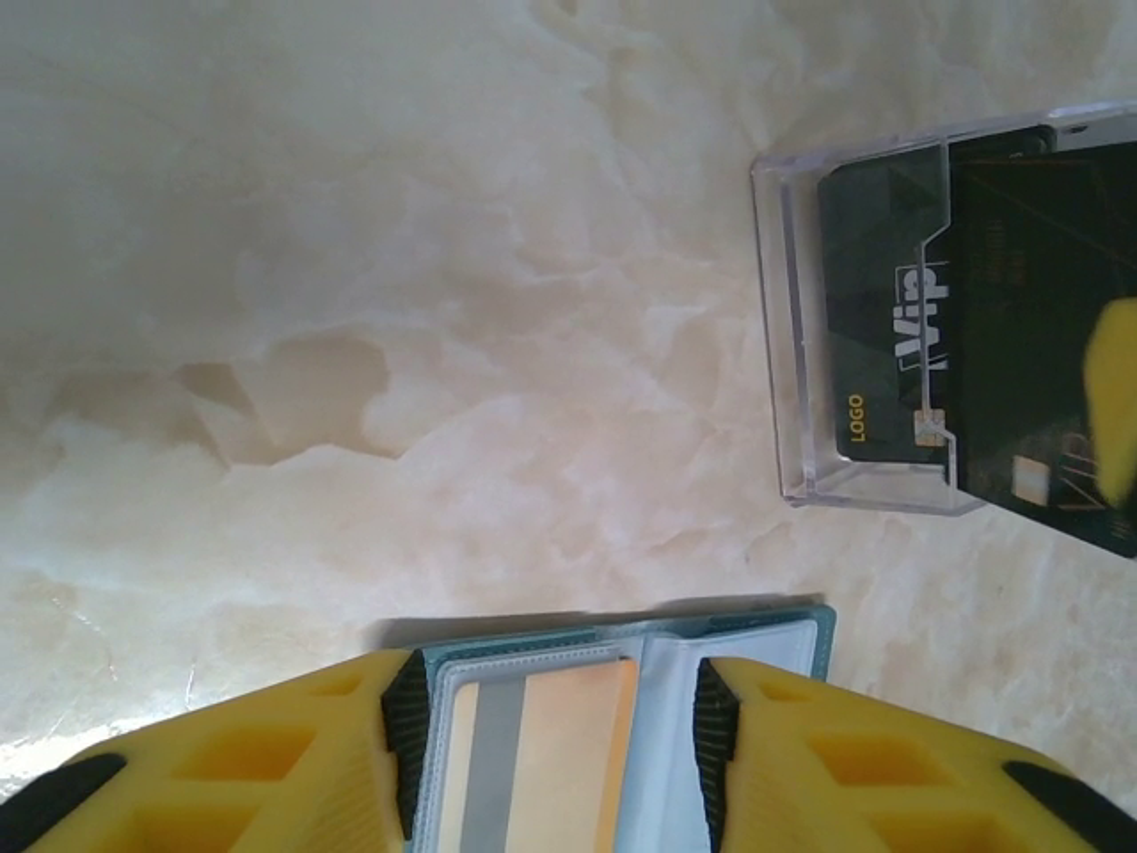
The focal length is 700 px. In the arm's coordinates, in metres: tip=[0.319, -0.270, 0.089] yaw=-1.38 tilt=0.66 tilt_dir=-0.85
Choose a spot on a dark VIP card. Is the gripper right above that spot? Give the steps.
Dark VIP card: at (1043, 231)
Spot straight below the gripper: (375, 548)
Error right in the image: about 0.135 m
Error up in the image: about 0.072 m
Image right, in the arm's axes = (cos(yaw), sin(yaw)) = (cos(-1.38), sin(-1.38)) = (0.190, -0.982)
Image up, in the arm's axes = (-sin(yaw), cos(yaw)) = (0.982, 0.190)
Move = error right * image right + error up * image up = 0.135 * (0.190, -0.982) + 0.072 * (0.982, 0.190) = (0.096, -0.119) m
Target = tip + move = (0.319, -0.270) + (0.096, -0.119) = (0.415, -0.389) m
Distance to move = sqrt(0.096^2 + (-0.119)^2) = 0.153 m
Lined up (within 0.02 m)? 0.153 >= 0.02, so no
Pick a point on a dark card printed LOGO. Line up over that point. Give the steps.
Dark card printed LOGO: at (906, 292)
Spot straight below the gripper: (375, 548)
Error right in the image: about 0.142 m
Error up in the image: about 0.060 m
Image right, in the arm's axes = (cos(yaw), sin(yaw)) = (cos(-1.38), sin(-1.38)) = (0.190, -0.982)
Image up, in the arm's axes = (-sin(yaw), cos(yaw)) = (0.982, 0.190)
Move = error right * image right + error up * image up = 0.142 * (0.190, -0.982) + 0.060 * (0.982, 0.190) = (0.086, -0.128) m
Target = tip + move = (0.319, -0.270) + (0.086, -0.128) = (0.405, -0.398) m
Distance to move = sqrt(0.086^2 + (-0.128)^2) = 0.154 m
Lined up before moving (within 0.02 m)? 0.154 >= 0.02, so no
